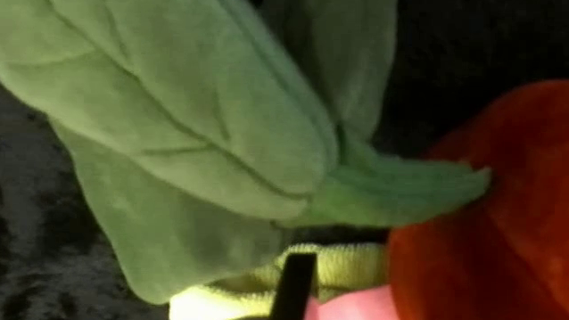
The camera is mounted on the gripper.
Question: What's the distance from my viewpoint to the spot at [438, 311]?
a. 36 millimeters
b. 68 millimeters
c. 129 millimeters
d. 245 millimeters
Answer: c

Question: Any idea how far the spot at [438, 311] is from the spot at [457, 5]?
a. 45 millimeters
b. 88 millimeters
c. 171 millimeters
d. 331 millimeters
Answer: b

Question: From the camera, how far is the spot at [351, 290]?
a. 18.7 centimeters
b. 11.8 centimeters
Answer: a

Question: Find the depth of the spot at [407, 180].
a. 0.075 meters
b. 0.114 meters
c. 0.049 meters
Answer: b

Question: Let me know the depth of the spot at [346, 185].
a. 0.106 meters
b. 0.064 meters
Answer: a

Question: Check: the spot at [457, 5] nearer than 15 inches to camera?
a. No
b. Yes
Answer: b

